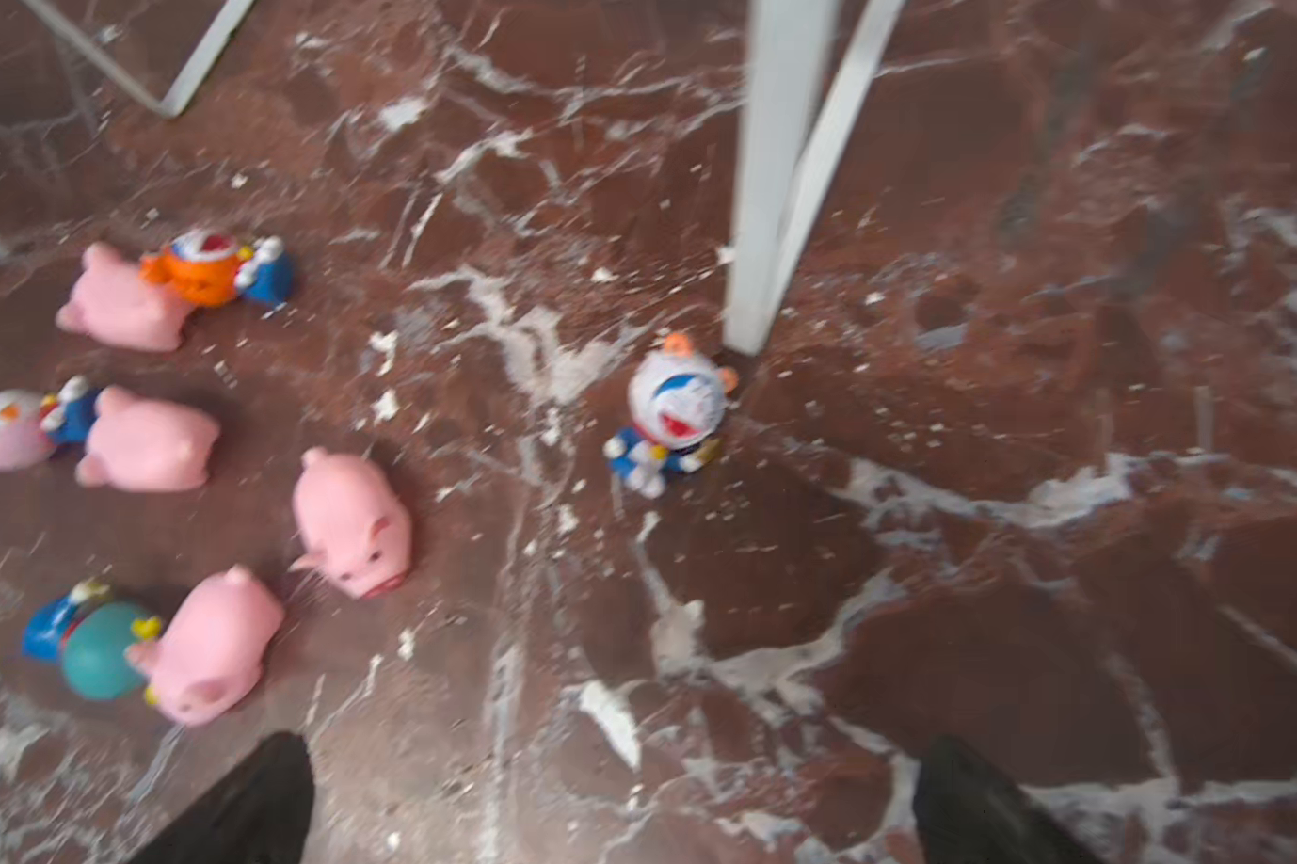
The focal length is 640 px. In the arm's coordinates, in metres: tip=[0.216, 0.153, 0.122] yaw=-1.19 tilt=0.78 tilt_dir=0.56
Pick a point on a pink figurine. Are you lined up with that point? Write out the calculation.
Pink figurine: pixel (355, 522)
Where the gripper would land, going straight down: (662, 680)
Error right in the image: about -0.097 m
Error up in the image: about 0.046 m
Image right, in the arm's axes = (cos(yaw), sin(yaw)) = (cos(-1.19), sin(-1.19)) = (0.372, -0.928)
Image up, in the arm's axes = (-sin(yaw), cos(yaw)) = (0.928, 0.372)
Move = error right * image right + error up * image up = -0.097 * (0.372, -0.928) + 0.046 * (0.928, 0.372) = (0.007, 0.107) m
Target = tip + move = (0.216, 0.153) + (0.007, 0.107) = (0.223, 0.260) m
Length of the move = sqrt(0.007^2 + 0.107^2) = 0.107 m
Lined up (within 0.02 m)? 0.107 >= 0.02, so no
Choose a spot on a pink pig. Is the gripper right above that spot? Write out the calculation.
Pink pig: pixel (204, 664)
Where the gripper would land, going straight down: (662, 680)
Error right in the image: about -0.148 m
Error up in the image: about 0.005 m
Image right, in the arm's axes = (cos(yaw), sin(yaw)) = (cos(-1.19), sin(-1.19)) = (0.372, -0.928)
Image up, in the arm's axes = (-sin(yaw), cos(yaw)) = (0.928, 0.372)
Move = error right * image right + error up * image up = -0.148 * (0.372, -0.928) + 0.005 * (0.928, 0.372) = (-0.050, 0.139) m
Target = tip + move = (0.216, 0.153) + (-0.050, 0.139) = (0.166, 0.292) m
Length of the move = sqrt((-0.050)^2 + 0.139^2) = 0.148 m
Lined up (within 0.02 m)? 0.148 >= 0.02, so no
